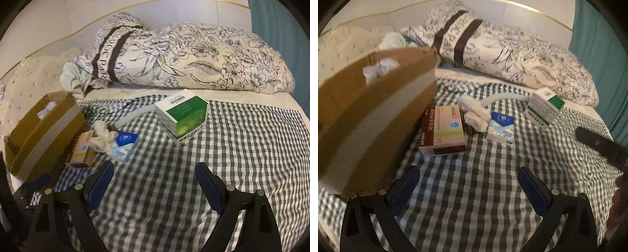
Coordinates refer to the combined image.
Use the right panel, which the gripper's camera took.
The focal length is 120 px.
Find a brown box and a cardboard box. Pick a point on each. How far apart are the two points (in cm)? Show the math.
Brown box: at (443, 130), depth: about 19.5 cm
Cardboard box: at (366, 116), depth: about 8.4 cm
Difference in the image plane: about 5.9 cm
Depth difference = 19.5 - 8.4 = 11.1 cm
Total distance = sqrt(difference in the image plane^2 + depth difference^2) = sqrt(5.9^2 + 11.1^2) = 12.6 cm
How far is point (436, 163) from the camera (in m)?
0.187
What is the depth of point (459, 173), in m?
0.179
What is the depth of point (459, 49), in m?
0.346
